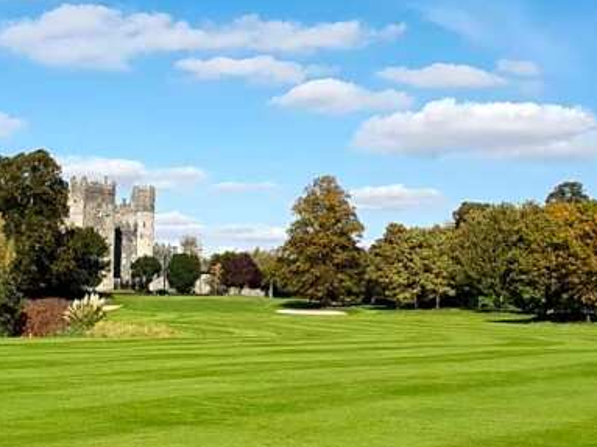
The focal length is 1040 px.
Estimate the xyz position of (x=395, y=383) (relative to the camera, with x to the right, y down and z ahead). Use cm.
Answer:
(198, 328, 2112)

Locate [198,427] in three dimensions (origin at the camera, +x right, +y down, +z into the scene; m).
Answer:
(-1.42, 2.90, 14.74)

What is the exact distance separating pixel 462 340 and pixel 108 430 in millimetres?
30787

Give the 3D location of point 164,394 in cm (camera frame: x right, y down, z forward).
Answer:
(-238, 305, 1846)

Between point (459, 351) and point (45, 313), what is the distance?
25.7 metres

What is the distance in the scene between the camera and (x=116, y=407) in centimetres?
1661

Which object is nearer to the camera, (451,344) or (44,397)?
(44,397)

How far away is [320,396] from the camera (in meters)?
18.6

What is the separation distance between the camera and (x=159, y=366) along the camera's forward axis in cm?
2463

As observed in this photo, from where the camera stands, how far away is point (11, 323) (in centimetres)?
5072

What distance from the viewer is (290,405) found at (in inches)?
677

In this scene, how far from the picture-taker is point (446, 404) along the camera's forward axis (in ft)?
59.0

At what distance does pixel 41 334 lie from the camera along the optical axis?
5144cm

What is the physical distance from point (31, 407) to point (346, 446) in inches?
228

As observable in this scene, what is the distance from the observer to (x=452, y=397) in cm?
1898

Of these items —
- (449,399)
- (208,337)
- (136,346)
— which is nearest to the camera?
(449,399)

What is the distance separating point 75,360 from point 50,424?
12032 mm

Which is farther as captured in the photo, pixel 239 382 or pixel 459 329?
pixel 459 329

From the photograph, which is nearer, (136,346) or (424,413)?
(424,413)

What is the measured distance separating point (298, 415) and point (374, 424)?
138 cm

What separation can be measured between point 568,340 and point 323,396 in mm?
28270

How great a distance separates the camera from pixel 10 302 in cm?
5054

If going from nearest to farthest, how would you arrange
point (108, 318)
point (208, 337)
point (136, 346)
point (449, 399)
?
1. point (449, 399)
2. point (136, 346)
3. point (208, 337)
4. point (108, 318)
